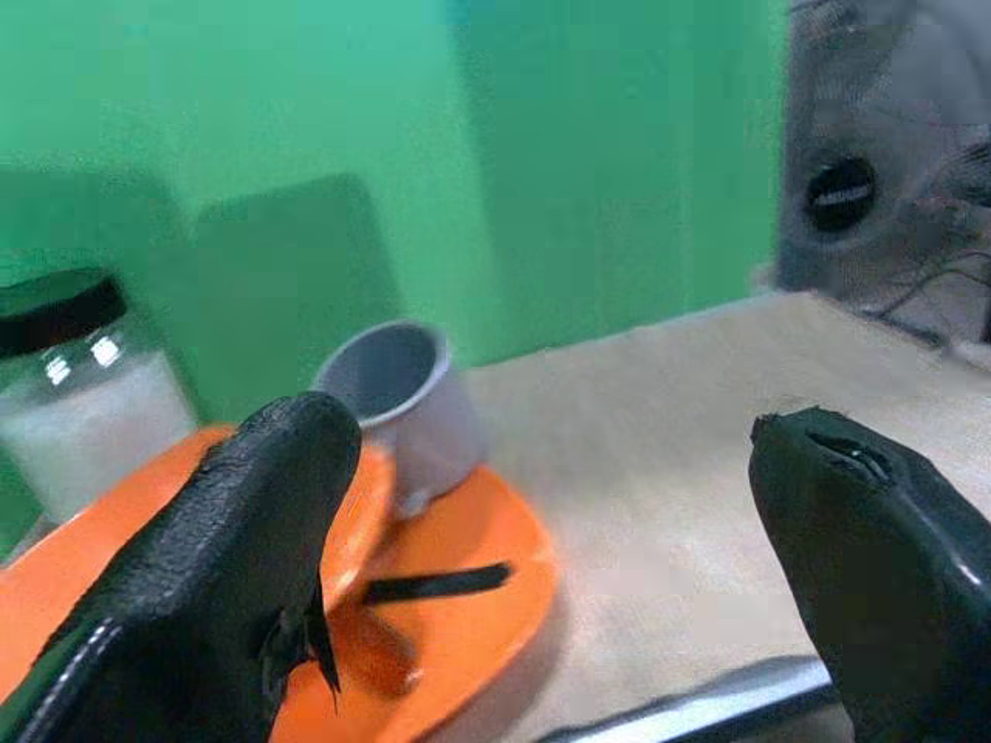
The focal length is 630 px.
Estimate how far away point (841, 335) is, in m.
0.481
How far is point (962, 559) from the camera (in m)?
0.061
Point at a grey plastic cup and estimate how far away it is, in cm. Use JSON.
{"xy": [428, 421], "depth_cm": 35.5}
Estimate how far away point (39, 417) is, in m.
0.394
